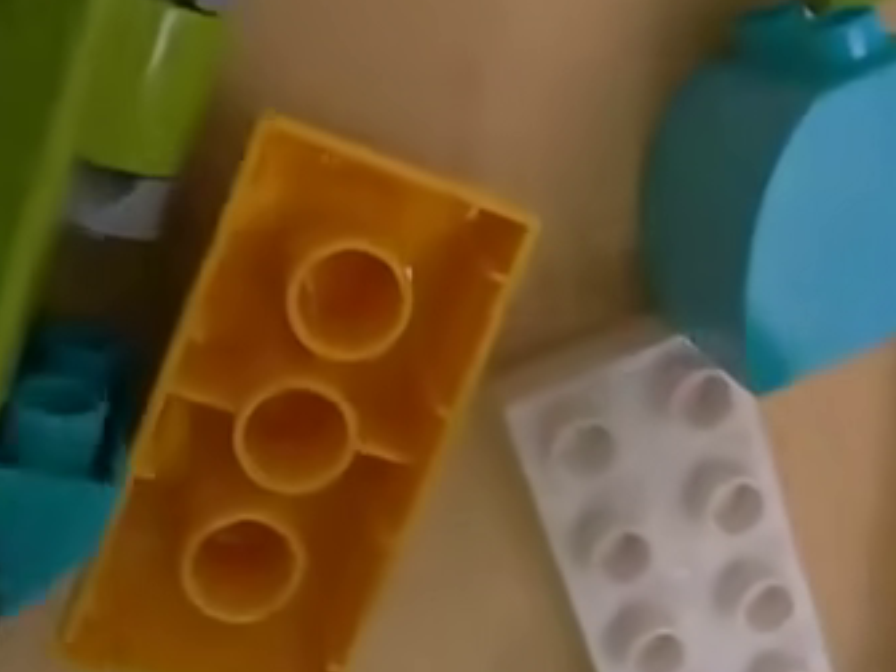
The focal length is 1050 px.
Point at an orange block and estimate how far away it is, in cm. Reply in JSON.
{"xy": [359, 274], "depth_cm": 11.2}
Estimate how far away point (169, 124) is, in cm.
10.0
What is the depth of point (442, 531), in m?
0.143
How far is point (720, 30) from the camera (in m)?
0.134
